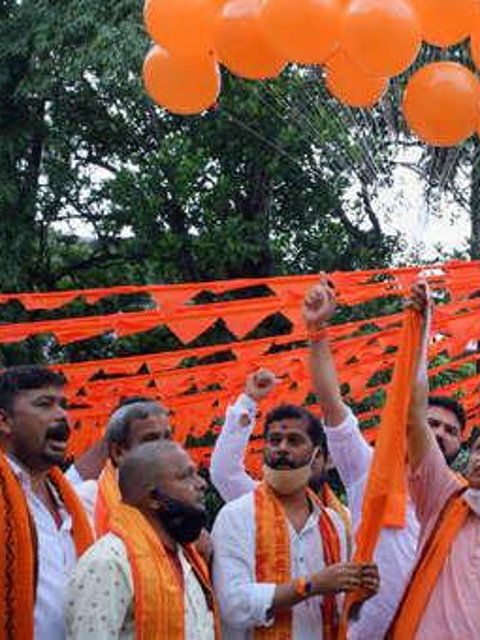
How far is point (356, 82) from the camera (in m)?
4.676
